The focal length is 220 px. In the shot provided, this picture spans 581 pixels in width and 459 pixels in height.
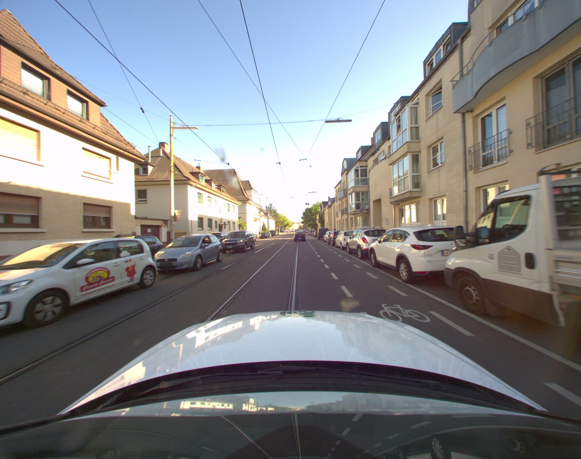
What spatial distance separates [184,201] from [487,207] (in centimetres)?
2413

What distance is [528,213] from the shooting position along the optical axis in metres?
2.98

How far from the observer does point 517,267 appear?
315cm

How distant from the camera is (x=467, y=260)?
4079 millimetres

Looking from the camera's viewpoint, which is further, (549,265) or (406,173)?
(406,173)

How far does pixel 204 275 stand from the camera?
7.55m

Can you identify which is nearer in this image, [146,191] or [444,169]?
[444,169]

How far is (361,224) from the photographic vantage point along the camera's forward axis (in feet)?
80.1

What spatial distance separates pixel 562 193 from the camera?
9.00 feet

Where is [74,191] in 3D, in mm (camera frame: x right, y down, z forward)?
(-11272, -1870, 11119)

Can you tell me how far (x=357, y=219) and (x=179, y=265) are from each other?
2150 cm

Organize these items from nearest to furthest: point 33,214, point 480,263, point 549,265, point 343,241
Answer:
point 549,265 < point 480,263 < point 33,214 < point 343,241

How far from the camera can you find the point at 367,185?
24453 mm

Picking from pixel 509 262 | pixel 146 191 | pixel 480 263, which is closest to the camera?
pixel 509 262

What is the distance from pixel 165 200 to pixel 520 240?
84.9ft

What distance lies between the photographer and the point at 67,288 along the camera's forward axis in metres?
4.18

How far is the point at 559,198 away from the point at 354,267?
21.8ft

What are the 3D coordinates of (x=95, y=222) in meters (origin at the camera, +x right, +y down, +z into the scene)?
(-11.43, -0.30, 12.46)

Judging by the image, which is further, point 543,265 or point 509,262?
point 509,262

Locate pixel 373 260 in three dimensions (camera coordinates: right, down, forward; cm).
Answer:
(329, 135, 907)

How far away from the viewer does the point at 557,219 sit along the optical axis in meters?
2.88

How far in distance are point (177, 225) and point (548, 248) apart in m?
25.1

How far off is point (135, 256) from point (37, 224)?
8.20m
